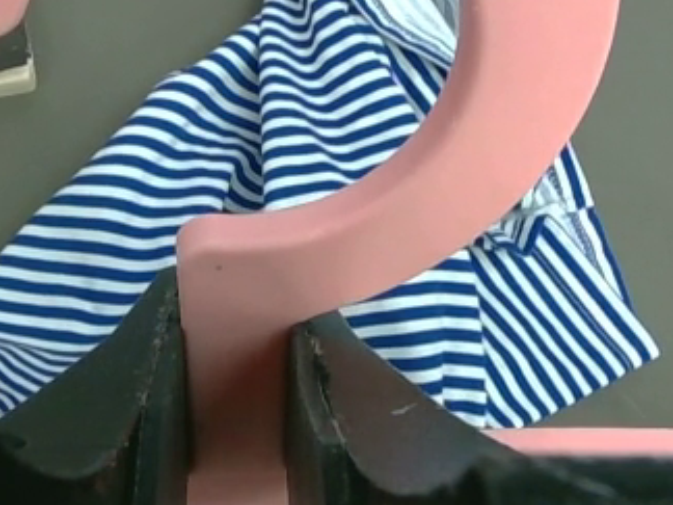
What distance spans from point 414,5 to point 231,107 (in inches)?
4.34

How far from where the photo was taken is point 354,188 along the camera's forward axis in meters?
0.11

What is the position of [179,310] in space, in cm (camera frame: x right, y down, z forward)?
(-2.2, 0.8, 11.3)

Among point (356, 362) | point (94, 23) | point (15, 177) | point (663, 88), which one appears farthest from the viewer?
point (663, 88)

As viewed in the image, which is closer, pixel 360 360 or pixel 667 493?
pixel 667 493

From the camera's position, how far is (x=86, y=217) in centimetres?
32.7

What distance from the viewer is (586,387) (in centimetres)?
39.8

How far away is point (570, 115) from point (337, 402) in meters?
0.04

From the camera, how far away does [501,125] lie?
9.5 cm

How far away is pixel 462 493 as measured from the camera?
45 millimetres

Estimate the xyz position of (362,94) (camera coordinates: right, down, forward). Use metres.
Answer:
(0.011, -0.071, 0.365)

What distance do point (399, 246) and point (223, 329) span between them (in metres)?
0.03

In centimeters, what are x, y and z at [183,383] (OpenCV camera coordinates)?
(-2.3, 1.9, 12.0)

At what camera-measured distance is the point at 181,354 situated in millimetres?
118

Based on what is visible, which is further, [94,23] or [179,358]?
[94,23]

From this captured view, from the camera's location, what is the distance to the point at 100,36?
1.255ft

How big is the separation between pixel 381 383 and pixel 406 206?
0.02m

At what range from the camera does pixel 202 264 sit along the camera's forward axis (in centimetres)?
10.7

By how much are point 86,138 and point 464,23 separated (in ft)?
1.02

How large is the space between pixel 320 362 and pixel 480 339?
0.26m

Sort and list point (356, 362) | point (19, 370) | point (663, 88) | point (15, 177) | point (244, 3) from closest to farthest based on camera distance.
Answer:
1. point (356, 362)
2. point (19, 370)
3. point (15, 177)
4. point (244, 3)
5. point (663, 88)

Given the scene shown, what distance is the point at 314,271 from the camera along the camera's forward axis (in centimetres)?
10.9

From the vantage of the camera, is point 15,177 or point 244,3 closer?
point 15,177
